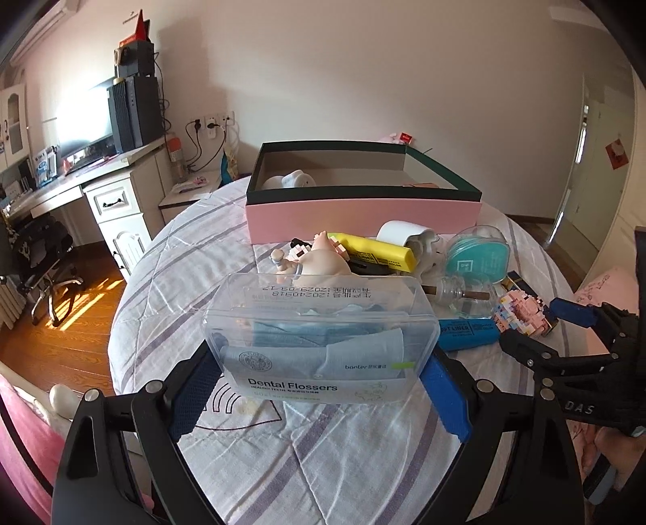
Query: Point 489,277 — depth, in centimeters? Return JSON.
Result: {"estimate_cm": 20.3}
